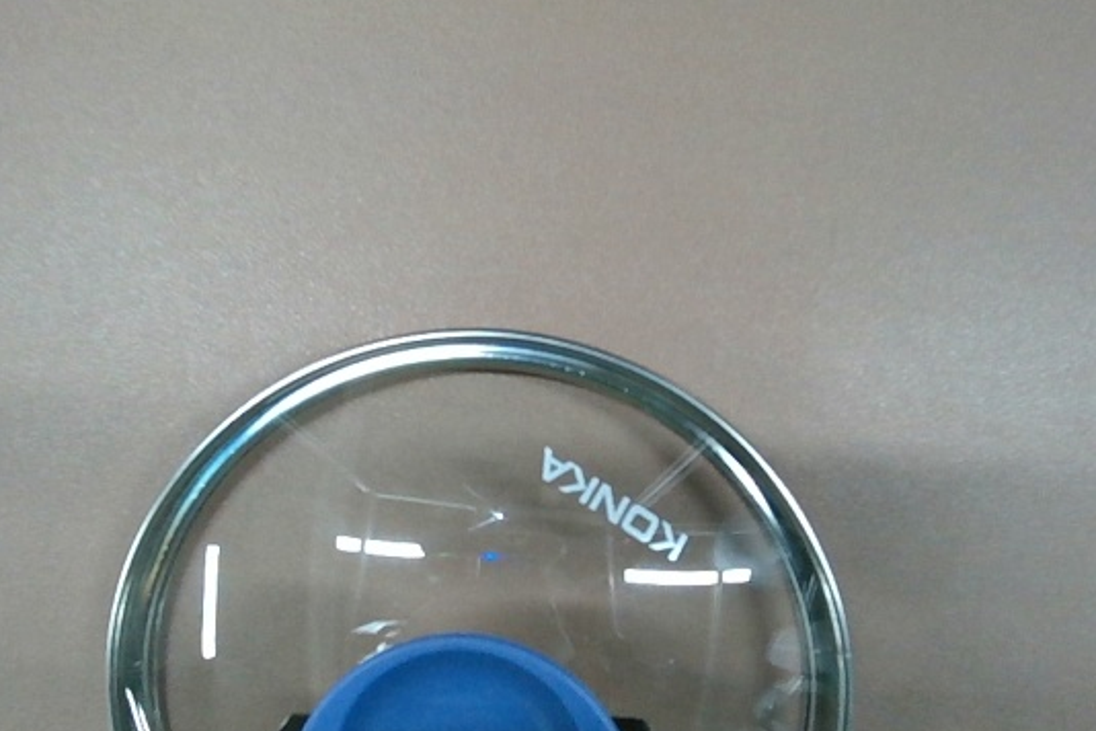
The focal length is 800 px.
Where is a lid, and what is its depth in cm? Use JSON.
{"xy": [516, 487], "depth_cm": 18.6}
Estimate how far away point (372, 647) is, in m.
0.189
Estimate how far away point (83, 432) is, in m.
0.187
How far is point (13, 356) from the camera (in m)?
0.185
